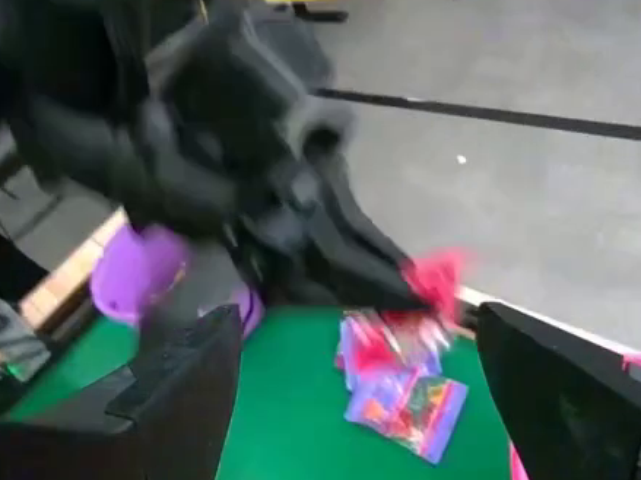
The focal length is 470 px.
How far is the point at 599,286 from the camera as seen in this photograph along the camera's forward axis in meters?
1.345

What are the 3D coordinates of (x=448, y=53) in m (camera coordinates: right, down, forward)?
(0.651, -0.945, 2.404)

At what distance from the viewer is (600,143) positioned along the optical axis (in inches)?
66.17

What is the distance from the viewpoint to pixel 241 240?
0.213 metres

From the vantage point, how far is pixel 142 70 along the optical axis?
20.0cm

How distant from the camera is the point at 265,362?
0.534 meters

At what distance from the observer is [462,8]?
2658mm

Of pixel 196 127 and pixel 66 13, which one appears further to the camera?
pixel 196 127

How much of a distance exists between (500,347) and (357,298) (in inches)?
5.12

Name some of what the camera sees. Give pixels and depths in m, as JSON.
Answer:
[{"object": "crinkled wrapper", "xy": [440, 282], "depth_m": 0.221}]

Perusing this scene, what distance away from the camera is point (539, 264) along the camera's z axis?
4.780 ft

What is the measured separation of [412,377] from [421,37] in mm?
2528

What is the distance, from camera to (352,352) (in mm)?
488

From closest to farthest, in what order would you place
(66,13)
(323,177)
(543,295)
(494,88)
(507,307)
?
(507,307) < (66,13) < (323,177) < (543,295) < (494,88)

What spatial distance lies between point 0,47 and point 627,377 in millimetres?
232

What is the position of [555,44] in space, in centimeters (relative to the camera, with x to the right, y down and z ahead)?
(106.3, -88.4, 213.7)

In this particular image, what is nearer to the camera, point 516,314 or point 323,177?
point 516,314

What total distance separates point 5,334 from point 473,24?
2.549m
